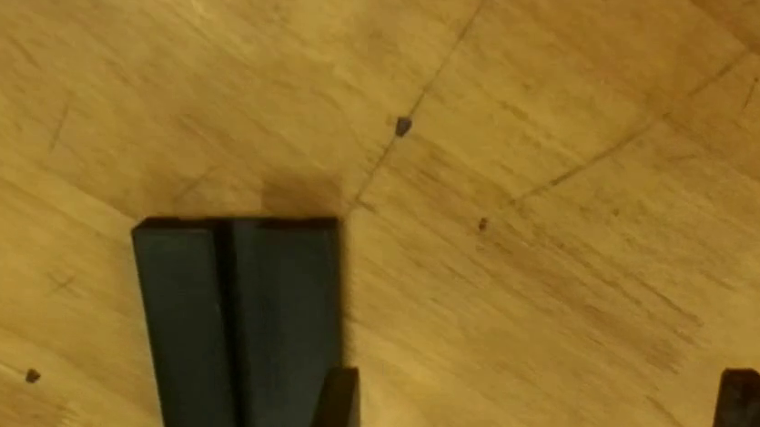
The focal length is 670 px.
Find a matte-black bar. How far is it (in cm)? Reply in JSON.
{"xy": [175, 244], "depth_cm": 21.0}
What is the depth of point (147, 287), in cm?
21.6
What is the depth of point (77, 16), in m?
0.20
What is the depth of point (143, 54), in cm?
20.2
